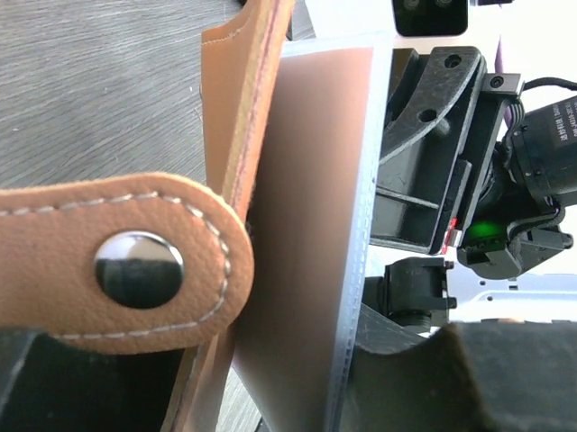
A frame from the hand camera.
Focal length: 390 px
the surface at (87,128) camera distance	24.4 cm
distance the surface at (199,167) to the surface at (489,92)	22.6 cm
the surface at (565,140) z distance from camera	24.0 cm
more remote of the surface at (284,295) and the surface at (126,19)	The surface at (126,19)
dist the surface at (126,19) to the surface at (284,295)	28.9 cm
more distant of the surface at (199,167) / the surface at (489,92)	The surface at (199,167)
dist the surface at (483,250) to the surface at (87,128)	30.1 cm
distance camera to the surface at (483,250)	31.1 cm
